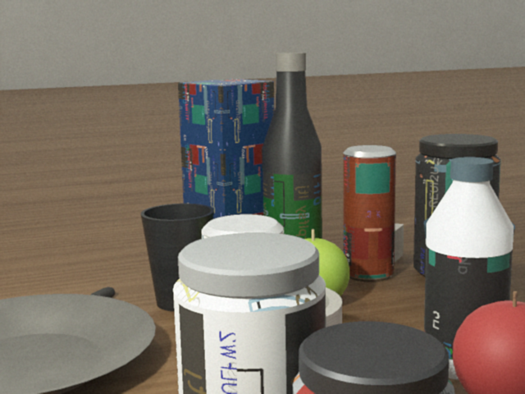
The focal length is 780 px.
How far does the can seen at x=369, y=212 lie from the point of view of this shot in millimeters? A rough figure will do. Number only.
772
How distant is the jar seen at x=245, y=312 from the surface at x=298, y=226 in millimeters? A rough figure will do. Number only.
387
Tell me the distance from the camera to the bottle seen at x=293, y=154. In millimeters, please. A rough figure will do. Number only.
755
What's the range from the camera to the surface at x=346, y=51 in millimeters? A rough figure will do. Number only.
3911
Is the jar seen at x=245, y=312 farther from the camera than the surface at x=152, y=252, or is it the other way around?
surface at x=152, y=252
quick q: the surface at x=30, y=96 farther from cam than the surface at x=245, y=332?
yes
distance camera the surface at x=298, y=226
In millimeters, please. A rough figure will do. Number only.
771
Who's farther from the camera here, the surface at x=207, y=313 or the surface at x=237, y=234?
surface at x=237, y=234
